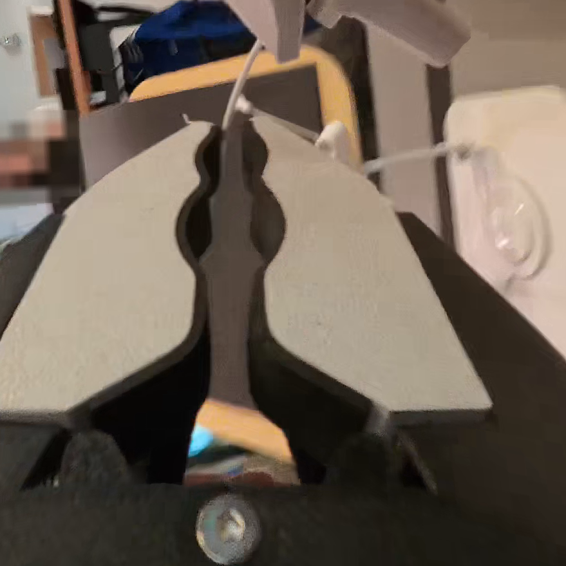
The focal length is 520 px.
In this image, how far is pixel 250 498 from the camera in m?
0.057

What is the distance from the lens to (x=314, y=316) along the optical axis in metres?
0.078

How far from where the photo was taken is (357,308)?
8.0cm

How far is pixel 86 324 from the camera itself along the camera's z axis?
0.074 metres

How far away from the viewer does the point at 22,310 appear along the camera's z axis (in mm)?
75

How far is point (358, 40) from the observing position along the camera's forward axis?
2.049 metres
